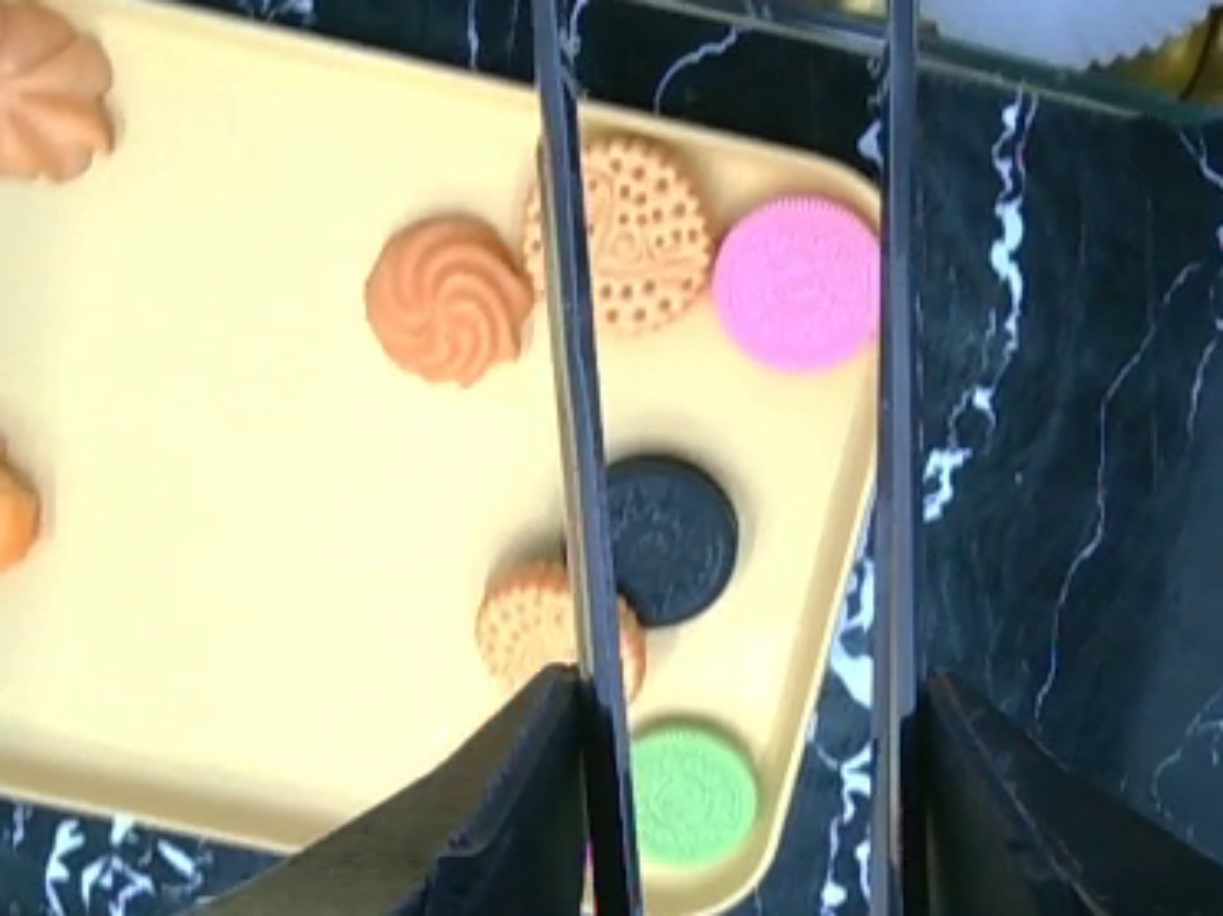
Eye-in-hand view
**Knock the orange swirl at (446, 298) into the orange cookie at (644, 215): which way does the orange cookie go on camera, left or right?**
Right.

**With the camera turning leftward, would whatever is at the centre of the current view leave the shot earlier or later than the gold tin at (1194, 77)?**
Later.

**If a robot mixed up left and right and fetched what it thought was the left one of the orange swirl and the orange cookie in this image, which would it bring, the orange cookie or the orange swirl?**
The orange cookie.

